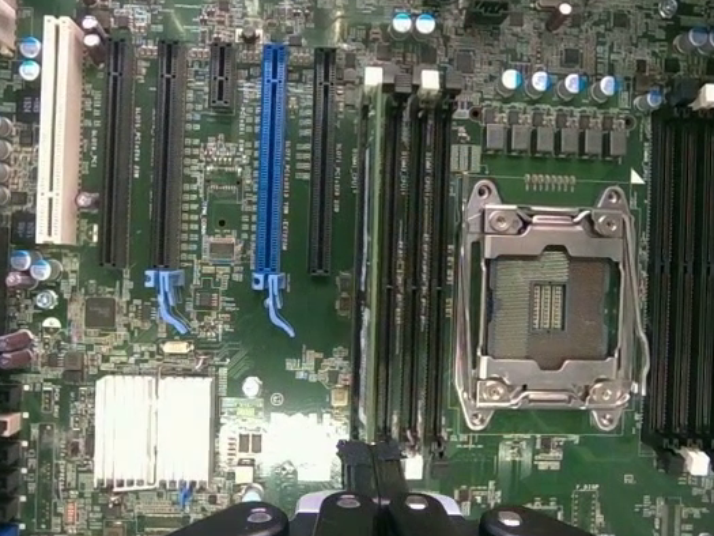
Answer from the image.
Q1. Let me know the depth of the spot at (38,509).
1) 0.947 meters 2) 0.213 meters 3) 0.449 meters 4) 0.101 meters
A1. 2)

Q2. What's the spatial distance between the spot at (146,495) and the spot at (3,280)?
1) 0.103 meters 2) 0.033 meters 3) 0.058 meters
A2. 1)

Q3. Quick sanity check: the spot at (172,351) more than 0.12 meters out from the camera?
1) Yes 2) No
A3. 1)

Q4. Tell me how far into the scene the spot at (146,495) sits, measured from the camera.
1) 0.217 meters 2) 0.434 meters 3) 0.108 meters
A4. 1)

